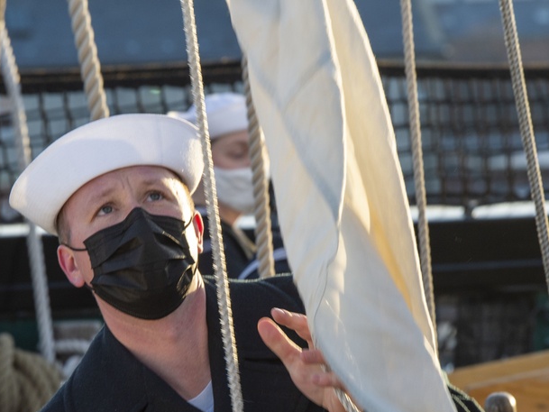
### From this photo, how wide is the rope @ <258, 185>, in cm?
2.7 centimeters

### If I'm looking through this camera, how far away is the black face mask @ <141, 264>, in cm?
226.4 centimeters

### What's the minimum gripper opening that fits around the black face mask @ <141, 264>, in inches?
6.6 inches

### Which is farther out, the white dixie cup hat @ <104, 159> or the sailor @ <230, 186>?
the sailor

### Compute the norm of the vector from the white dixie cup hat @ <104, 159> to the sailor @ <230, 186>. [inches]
53.3 inches

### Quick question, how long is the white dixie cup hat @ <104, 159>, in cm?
26.1 centimeters

